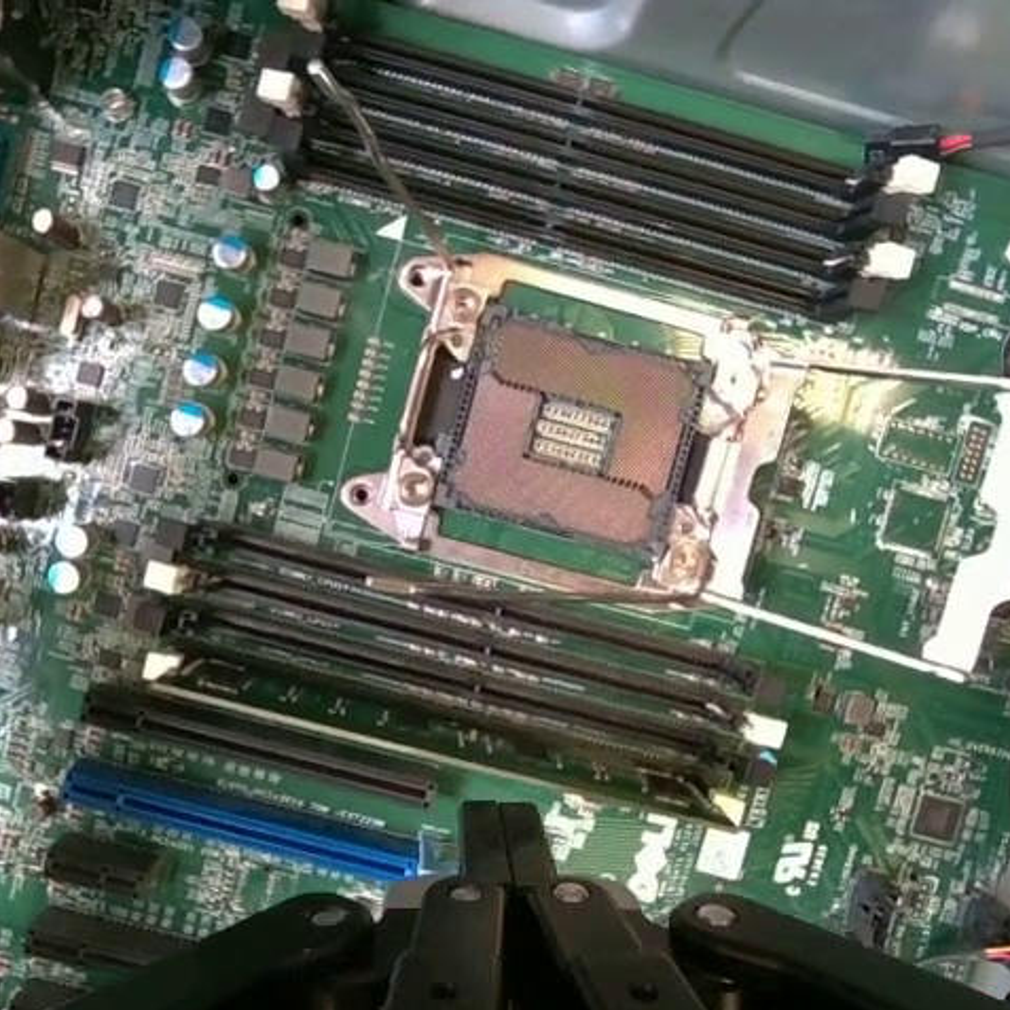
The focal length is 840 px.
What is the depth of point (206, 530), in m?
0.197
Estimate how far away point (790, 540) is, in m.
0.214
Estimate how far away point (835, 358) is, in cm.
21.0
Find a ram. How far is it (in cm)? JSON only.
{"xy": [460, 725], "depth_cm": 20.4}
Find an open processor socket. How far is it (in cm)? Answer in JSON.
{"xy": [576, 437], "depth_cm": 21.1}
